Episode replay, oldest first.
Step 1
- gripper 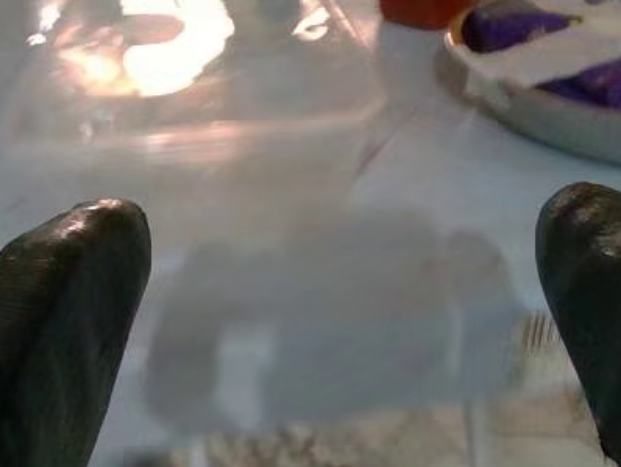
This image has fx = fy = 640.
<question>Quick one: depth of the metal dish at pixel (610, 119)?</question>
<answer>I'd estimate 22.1cm.</answer>
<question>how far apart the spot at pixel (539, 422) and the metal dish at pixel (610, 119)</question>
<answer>I'd say 89.2cm.</answer>
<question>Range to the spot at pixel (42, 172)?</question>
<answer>Estimated at 25.0cm.</answer>
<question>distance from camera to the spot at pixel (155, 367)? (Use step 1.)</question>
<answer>The depth is 17.5cm.</answer>
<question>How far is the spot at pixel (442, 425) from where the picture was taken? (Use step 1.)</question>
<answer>About 101.3cm.</answer>
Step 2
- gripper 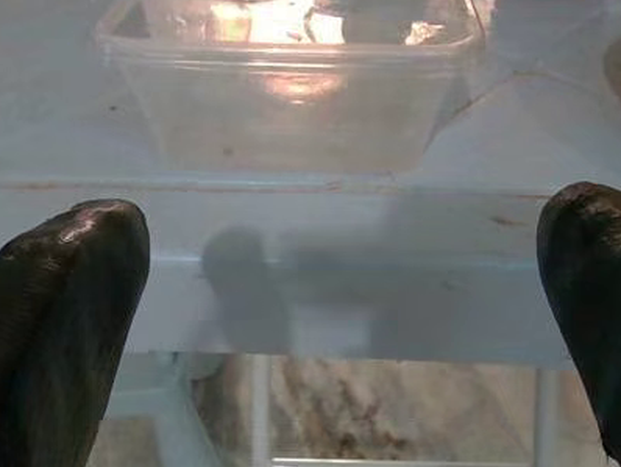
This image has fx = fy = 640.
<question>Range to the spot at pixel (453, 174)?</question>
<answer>Looks like 20.8cm.</answer>
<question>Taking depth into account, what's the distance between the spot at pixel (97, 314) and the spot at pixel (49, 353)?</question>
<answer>1.5cm</answer>
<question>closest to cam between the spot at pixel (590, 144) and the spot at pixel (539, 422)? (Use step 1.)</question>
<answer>The closer one is the spot at pixel (590, 144).</answer>
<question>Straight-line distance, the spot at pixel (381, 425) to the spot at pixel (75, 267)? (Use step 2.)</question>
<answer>Best guess: 96.0cm.</answer>
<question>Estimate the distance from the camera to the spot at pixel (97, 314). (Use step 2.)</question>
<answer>That's 8.2cm.</answer>
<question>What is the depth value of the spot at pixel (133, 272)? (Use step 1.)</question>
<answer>Its depth is about 9.6cm.</answer>
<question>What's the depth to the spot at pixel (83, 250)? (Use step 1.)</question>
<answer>That's 7.8cm.</answer>
